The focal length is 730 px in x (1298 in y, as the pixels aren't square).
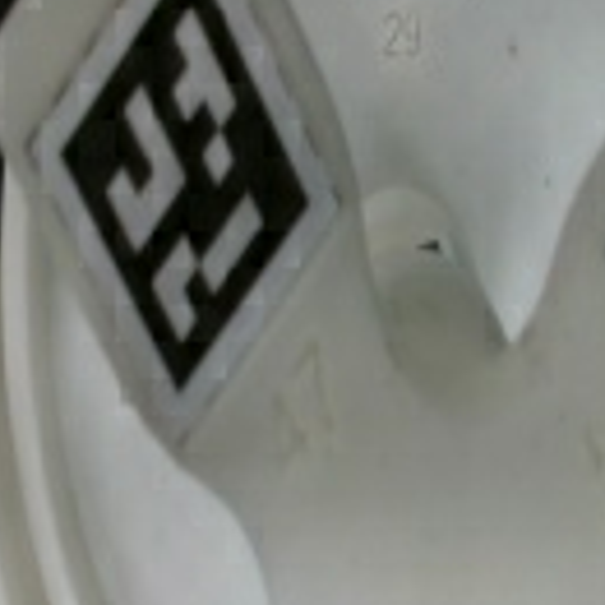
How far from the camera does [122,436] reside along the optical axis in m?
0.20

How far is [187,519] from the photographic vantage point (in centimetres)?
20.6

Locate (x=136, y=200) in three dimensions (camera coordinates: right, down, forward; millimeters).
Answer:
(-19, -7, 87)

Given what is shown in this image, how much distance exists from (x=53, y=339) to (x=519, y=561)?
14.5cm

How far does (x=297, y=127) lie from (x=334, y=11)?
105 millimetres

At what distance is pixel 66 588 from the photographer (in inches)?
7.93

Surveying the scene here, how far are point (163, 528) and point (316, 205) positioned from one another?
5.28 inches

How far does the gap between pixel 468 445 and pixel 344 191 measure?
0.076ft

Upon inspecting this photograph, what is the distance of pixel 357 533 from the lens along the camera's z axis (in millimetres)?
90

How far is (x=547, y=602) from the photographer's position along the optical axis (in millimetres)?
88

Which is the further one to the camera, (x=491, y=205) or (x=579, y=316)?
(x=491, y=205)

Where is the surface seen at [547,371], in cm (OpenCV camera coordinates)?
(2.9, 0.5, 8.6)

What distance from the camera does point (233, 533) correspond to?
20.5 cm

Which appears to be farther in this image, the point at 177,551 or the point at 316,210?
the point at 177,551

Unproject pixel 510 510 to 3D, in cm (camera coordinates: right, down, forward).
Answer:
(2.5, 1.4, 8.8)

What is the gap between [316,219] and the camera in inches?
3.37

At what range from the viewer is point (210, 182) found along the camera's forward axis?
8.6 cm

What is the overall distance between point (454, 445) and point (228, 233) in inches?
1.22

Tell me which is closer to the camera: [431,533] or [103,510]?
[431,533]

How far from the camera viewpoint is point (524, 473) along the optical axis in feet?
0.29

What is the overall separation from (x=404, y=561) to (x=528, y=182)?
112mm
